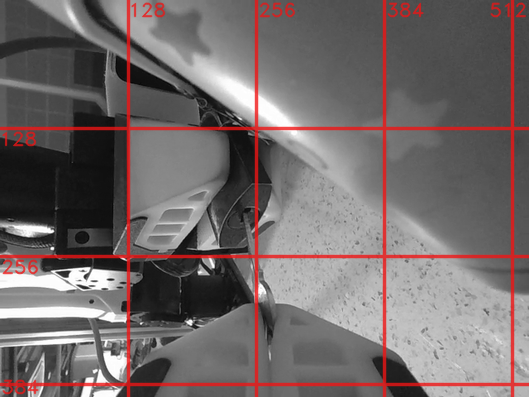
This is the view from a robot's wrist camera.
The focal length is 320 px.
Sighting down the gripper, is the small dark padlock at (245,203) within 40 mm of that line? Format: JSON {"answer": true}
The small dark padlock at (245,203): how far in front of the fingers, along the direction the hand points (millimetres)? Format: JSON {"answer_mm": 22}
